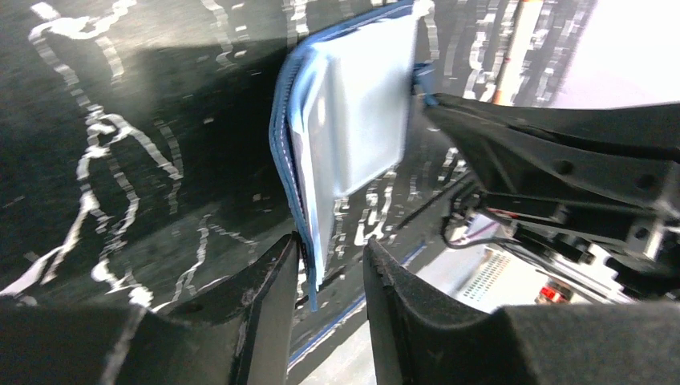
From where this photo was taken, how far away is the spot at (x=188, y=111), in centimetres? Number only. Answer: 13
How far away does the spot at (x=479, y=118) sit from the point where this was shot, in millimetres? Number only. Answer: 194
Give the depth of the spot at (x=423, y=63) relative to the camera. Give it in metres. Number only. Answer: 0.22
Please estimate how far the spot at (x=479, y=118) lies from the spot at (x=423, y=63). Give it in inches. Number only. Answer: 2
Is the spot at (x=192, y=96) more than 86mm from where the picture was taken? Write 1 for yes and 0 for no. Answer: 1
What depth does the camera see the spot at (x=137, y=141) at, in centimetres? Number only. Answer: 12
